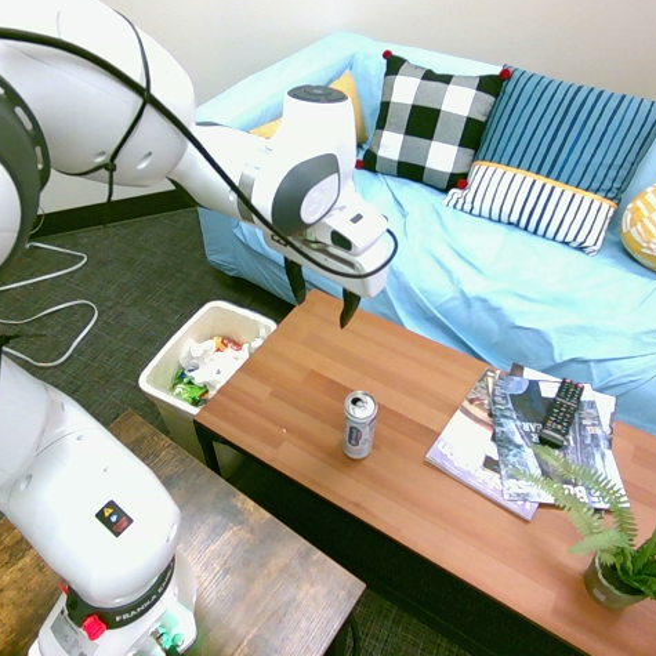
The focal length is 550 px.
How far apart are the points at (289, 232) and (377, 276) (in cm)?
16.6
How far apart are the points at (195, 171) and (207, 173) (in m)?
0.014
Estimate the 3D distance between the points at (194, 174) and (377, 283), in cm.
27.2
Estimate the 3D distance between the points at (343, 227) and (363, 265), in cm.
5.6
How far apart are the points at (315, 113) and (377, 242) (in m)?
0.186
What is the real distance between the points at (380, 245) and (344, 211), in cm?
6.4
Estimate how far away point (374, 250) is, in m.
0.695
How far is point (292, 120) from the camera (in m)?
0.585
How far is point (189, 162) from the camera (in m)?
0.406
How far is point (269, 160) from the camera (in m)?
0.571
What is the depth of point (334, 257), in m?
0.734
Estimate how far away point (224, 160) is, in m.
0.591
